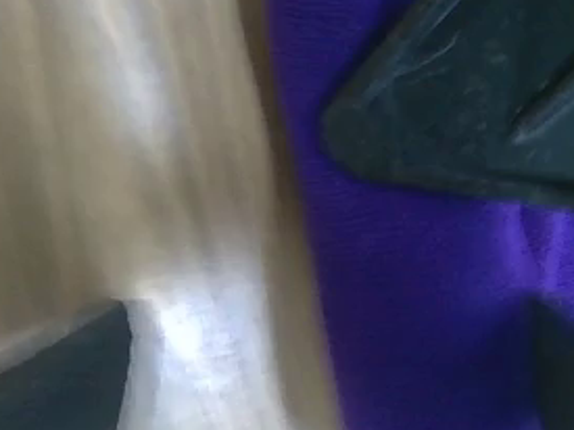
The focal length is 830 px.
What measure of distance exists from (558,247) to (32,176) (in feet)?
0.362

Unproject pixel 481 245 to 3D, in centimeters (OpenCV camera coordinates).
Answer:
(3.2, 0.5, 13.5)

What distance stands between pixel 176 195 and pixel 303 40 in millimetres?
41

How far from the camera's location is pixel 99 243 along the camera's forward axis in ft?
0.506

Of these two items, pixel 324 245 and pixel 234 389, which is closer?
pixel 324 245

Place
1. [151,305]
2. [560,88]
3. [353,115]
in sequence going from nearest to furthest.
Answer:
[560,88] → [353,115] → [151,305]

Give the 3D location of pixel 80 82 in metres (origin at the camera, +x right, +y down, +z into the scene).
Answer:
(-0.035, -0.023, 0.144)

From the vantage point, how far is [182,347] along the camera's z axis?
0.167m

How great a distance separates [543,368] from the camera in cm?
13.6

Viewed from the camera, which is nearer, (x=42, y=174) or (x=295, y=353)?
(x=42, y=174)

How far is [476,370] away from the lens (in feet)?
0.448

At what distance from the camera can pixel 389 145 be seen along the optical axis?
129 millimetres

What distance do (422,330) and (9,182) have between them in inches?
2.94

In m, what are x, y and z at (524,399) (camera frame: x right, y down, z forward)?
(0.041, 0.032, 0.140)

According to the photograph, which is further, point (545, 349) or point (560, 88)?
point (545, 349)

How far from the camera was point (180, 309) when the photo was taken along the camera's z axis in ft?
0.539

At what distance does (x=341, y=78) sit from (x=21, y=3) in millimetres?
53

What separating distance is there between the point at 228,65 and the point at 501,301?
65mm

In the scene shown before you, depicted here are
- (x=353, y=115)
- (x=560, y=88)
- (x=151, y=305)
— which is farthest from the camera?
(x=151, y=305)

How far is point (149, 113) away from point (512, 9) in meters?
0.069

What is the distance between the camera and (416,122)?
0.409 ft

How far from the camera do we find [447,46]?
116 mm

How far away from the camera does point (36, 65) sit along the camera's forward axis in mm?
140
